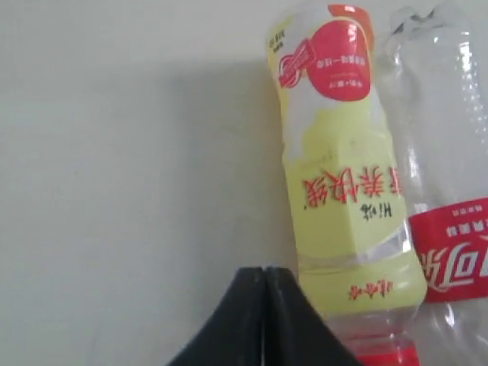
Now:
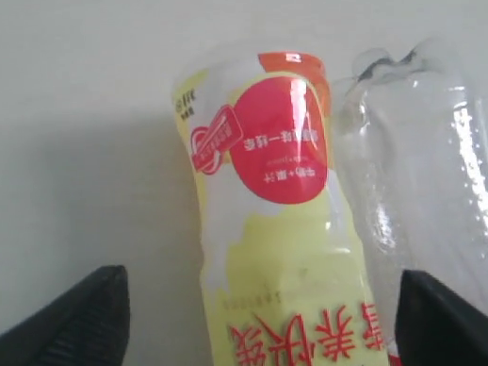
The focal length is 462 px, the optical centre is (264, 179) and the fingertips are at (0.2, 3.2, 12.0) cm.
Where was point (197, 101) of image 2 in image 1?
[285, 37]
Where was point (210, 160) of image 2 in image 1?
[293, 77]
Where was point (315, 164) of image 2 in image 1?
[362, 79]
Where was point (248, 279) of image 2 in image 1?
[317, 146]
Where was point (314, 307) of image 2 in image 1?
[359, 164]
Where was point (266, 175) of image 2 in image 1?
[330, 84]
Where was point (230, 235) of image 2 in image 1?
[305, 123]
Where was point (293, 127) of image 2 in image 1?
[349, 54]
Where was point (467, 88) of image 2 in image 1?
[471, 34]
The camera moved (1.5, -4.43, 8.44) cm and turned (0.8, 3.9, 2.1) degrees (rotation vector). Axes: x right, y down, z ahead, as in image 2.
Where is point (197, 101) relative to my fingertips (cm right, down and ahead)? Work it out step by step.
Match in image 1: (285, 37)
Lens distortion: small
With the camera's turn undone = (285, 37) rotated by (-0.8, -3.9, -2.1) degrees = (248, 44)
Shift in y = 44 - 101 = -57 px
Pixels from centre = 44 - 179 = -135 px
Depth = (focal length * move down - pixels from centre * move ahead) / shift = (462 * (-4.43) - (-135) * 8.44) / (-57) = (-2046.66 - (-1139.4)) / (-57) = -907.26 / (-57) = 15.9 cm
Right of the camera = (x - centre x) * depth / focal length = (197 - 264) * 15.9 / 462 = -2.3 cm
Down from the camera = (y - centre y) * depth / focal length = (101 - 179) * 15.9 / 462 = -2.7 cm
From the fingertips = (right, down, depth) - fingertips = (-2.3, -2.7, 15.9) - (0.2, 3.2, 12.0) = (-2.5, -5.9, 3.9) cm
Between the fingers? no
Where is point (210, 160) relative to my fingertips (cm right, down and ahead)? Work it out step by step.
Match in image 1: (293, 77)
Lens distortion: small
With the camera's turn undone = (293, 77) rotated by (-0.8, -3.9, -2.1) degrees = (258, 83)
Shift in y = 83 - 160 = -77 px
Pixels from centre = 83 - 179 = -96 px
Depth = (focal length * move down - pixels from centre * move ahead) / shift = (462 * (-4.43) - (-96) * 8.44) / (-77) = (-2046.66 - (-810.24)) / (-77) = -1236.42 / (-77) = 16.1 cm
Right of the camera = (x - centre x) * depth / focal length = (210 - 264) * 16.1 / 462 = -1.9 cm
Down from the camera = (y - centre y) * depth / focal length = (160 - 179) * 16.1 / 462 = -0.7 cm
From the fingertips = (right, down, depth) - fingertips = (-1.9, -0.7, 16.1) - (0.2, 3.2, 12.0) = (-2.1, -3.9, 4.1) cm
Between the fingers? no
